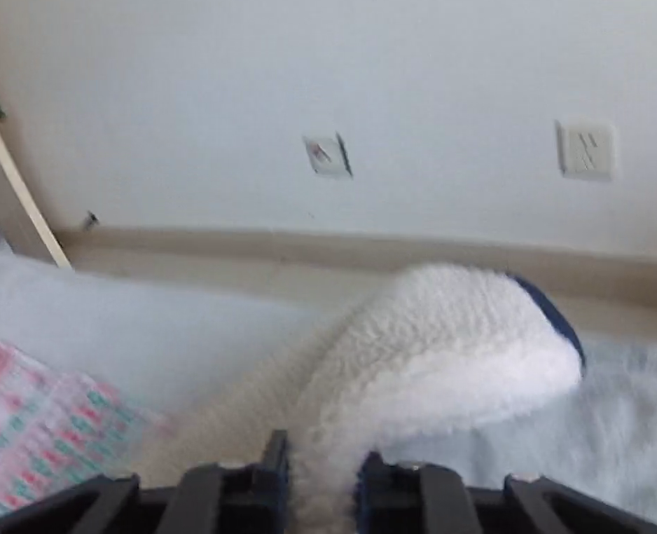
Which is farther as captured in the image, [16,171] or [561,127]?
[16,171]

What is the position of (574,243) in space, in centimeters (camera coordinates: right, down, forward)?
(42.1, -4.8, 82.4)

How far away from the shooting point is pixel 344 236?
109.3 cm

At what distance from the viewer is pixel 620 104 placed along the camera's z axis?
0.646m

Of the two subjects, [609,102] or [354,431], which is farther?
[609,102]

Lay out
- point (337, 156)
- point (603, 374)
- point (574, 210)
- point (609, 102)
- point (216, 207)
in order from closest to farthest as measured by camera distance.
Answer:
point (603, 374)
point (609, 102)
point (574, 210)
point (337, 156)
point (216, 207)

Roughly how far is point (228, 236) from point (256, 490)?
1.219 metres

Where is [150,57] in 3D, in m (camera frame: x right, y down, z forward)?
(-0.389, -0.474, 1.049)

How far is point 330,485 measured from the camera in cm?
11.0

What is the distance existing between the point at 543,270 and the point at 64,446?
83.8 centimetres

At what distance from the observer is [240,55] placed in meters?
0.939

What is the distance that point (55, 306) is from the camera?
0.408 m

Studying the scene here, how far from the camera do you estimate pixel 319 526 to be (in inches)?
4.29

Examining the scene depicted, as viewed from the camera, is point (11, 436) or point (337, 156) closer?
point (11, 436)

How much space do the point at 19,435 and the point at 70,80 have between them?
1238 millimetres

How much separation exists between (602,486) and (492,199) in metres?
0.771

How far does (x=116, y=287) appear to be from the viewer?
0.391 m

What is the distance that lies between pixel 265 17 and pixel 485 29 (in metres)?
0.393

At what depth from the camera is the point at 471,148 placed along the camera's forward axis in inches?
32.61

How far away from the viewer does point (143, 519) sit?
8.0 cm

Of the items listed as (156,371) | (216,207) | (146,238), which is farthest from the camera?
(146,238)

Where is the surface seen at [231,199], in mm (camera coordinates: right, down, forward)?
(-225, -160, 1200)

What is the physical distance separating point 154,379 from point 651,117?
2.381 feet
